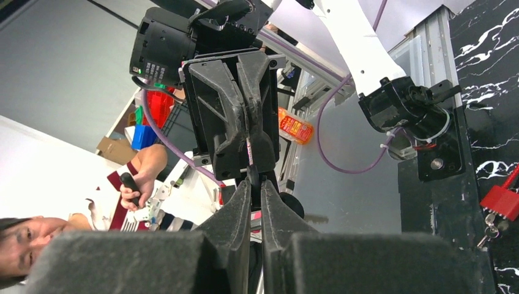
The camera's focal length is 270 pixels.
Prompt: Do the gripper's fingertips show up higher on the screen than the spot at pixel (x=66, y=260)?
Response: Yes.

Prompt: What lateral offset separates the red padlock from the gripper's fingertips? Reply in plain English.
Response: 29.5 cm right, roughly.

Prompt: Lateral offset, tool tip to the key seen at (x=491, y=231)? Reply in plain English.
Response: Close to 29.2 cm right.

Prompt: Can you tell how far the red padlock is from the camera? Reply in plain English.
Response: 31.9 cm from the camera.

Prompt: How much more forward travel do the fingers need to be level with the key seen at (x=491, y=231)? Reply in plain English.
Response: 4.8 cm ahead.

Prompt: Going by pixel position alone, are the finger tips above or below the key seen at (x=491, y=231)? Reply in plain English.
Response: The finger tips appear above the key seen at (x=491, y=231) in the image.

